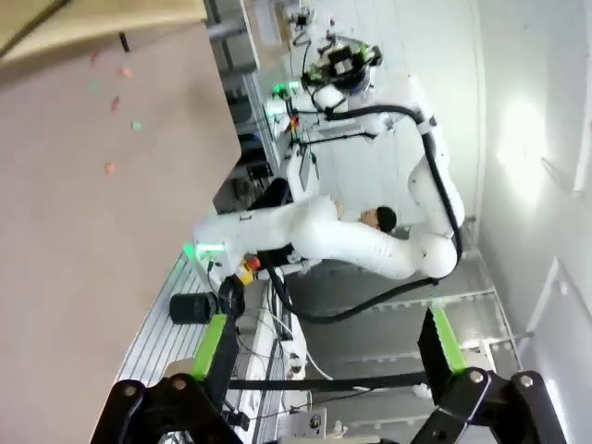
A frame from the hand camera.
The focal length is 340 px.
In this image, the depth of pixel <545, 277> is roughly 2.21 meters.
The camera depth at pixel <477, 34> is 2.55 meters.
From the camera's viewpoint, the closer of pixel <537, 41> and pixel <133, 196> is pixel <133, 196>.
